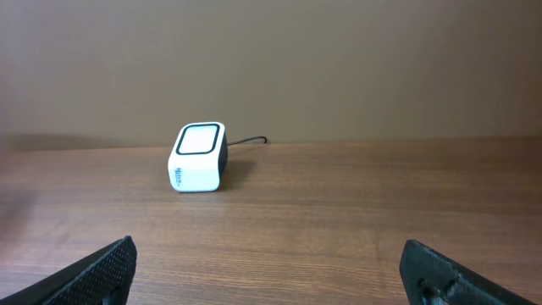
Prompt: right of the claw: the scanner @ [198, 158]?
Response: No.

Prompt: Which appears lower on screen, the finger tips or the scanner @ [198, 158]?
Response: The finger tips.

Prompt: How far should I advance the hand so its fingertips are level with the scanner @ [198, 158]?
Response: 13.7 inches.

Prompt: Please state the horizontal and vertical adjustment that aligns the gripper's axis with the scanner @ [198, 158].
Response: Left 4.8 inches and down 5.3 inches.

